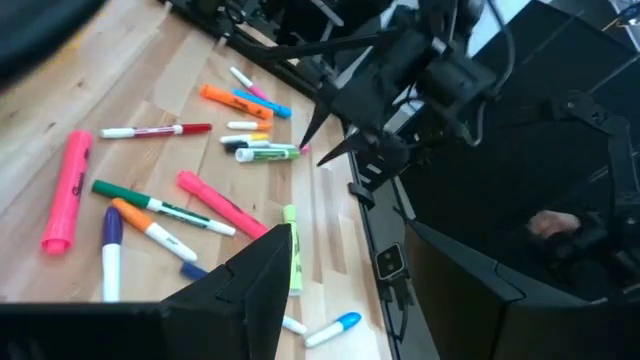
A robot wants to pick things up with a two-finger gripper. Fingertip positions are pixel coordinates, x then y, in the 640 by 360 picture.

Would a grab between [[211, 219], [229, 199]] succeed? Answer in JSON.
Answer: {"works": true}

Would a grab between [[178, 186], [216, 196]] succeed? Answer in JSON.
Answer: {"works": false, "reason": "too_narrow"}

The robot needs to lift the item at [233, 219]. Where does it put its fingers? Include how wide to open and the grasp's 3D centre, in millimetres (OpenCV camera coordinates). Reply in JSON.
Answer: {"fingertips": [[187, 208], [211, 179]], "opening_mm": 56, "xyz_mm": [-134, 11, 357]}

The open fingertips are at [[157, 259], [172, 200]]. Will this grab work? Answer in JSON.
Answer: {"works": true}

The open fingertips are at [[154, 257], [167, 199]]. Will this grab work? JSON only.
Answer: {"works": true}

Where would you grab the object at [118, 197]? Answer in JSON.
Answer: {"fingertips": [[155, 258], [172, 200]]}

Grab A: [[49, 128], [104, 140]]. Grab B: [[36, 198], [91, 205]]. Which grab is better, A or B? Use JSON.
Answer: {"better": "B", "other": "slips"}

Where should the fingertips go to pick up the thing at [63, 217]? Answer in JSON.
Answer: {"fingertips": [[38, 185], [95, 194]]}

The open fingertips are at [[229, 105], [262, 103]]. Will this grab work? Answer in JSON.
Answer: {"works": false, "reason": "too_narrow"}

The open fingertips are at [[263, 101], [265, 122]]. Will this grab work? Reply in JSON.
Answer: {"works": true}

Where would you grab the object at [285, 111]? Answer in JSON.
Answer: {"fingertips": [[243, 90], [250, 120]]}

